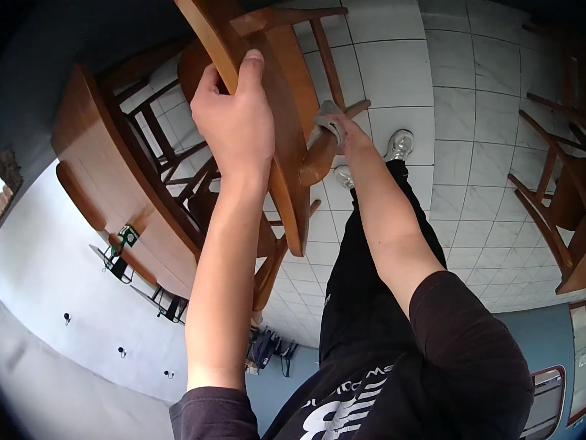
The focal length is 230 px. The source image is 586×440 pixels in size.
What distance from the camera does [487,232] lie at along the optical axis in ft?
3.823

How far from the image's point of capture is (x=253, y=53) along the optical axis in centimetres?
16.6

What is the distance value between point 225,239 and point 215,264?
2.7 centimetres

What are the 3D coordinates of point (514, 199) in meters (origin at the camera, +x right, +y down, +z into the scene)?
(1.391, -0.141, 0.900)

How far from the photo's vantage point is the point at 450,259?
4.801 feet

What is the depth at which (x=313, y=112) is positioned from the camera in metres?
0.497

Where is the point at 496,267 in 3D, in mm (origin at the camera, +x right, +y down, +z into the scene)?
(1739, 402, 1307)

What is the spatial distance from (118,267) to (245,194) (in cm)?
246.3

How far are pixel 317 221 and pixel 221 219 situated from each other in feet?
4.057

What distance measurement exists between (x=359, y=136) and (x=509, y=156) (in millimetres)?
1179

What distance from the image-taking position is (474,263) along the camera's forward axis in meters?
1.365

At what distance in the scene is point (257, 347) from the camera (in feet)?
11.123

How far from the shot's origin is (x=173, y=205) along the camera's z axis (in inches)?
23.03

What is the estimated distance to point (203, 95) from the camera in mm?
175

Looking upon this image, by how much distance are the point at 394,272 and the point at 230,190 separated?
0.242m

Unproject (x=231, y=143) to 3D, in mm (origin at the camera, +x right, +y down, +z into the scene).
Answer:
(-53, -65, 181)

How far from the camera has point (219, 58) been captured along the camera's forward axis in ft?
0.506
